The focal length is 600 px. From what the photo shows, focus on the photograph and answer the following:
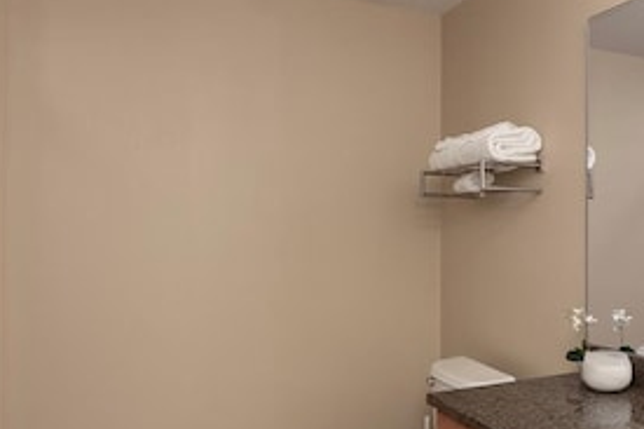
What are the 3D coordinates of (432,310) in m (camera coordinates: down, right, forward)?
(0.49, 0.57, 2.94)

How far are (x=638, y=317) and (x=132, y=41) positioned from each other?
7.10 ft

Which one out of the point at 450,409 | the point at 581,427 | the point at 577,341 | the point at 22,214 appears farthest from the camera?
the point at 22,214

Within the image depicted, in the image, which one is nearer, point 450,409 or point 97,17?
point 450,409

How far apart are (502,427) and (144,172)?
1.78 meters

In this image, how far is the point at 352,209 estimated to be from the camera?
9.36 feet

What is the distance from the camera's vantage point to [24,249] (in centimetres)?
249

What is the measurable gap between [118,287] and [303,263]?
74 centimetres

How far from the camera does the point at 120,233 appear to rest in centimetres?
258

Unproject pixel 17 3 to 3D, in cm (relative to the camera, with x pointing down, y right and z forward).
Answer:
(-74, -105, 255)

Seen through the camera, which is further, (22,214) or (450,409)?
(22,214)

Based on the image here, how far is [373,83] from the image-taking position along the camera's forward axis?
9.61ft

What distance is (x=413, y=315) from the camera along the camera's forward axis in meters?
2.91

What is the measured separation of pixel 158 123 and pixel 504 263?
1514 mm

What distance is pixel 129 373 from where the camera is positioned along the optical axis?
255 cm

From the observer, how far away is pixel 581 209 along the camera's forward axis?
199cm

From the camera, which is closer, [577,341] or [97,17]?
[577,341]

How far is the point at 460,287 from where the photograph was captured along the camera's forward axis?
2.76 metres

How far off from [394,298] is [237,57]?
1271 mm

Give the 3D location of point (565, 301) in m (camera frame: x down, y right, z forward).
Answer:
(0.32, 0.90, 2.05)

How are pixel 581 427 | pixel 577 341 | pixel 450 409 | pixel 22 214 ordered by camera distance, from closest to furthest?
pixel 581 427
pixel 450 409
pixel 577 341
pixel 22 214

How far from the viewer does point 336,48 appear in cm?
288

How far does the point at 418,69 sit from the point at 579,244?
136 centimetres
